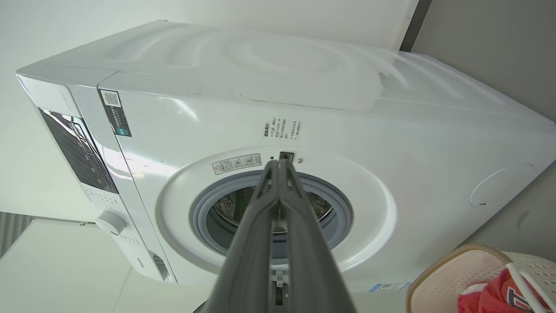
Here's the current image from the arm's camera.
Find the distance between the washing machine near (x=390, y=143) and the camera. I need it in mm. 300 millimeters.
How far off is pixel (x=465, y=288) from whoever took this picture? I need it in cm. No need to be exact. 45 centimeters.
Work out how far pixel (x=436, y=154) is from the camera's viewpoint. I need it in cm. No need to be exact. 31 centimeters.
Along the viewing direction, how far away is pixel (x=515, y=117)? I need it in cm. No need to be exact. 32 centimeters.
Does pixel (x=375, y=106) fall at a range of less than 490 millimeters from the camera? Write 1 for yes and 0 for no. 1
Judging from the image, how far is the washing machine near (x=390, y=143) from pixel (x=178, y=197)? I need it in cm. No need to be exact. 37 centimeters.
